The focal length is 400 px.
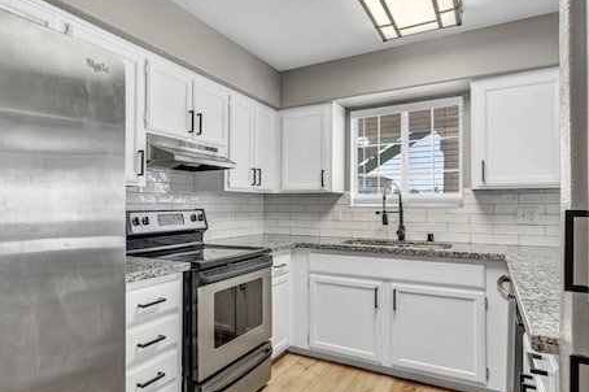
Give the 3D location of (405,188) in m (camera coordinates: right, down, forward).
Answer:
(0.94, -0.06, 3.61)

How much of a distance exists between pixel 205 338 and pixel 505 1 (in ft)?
8.80

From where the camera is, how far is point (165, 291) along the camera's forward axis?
1.90 metres

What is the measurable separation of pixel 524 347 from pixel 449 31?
7.57ft

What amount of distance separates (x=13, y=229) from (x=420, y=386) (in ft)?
8.82

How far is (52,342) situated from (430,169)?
10.2 ft

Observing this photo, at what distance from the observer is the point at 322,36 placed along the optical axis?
3047 mm

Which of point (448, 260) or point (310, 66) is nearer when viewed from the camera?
point (448, 260)

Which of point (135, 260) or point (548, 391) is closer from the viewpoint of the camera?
point (548, 391)

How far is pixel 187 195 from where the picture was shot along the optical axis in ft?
9.96

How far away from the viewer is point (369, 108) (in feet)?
12.5

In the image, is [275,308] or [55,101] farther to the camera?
[275,308]

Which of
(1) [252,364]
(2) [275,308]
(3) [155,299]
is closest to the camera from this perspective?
(3) [155,299]

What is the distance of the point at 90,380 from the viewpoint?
4.24 ft

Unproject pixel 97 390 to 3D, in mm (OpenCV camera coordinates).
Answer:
(-693, 683, 1323)

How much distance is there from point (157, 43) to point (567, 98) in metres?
2.09

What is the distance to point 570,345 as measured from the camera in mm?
815

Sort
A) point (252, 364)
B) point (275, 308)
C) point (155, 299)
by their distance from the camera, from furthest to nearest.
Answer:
point (275, 308)
point (252, 364)
point (155, 299)

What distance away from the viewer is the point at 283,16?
2.71m

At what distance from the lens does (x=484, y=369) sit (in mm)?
2660

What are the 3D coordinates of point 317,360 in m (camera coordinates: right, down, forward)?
(0.16, 1.29, 3.16)

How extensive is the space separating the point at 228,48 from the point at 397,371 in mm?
2646

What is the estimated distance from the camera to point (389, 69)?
3.31 m
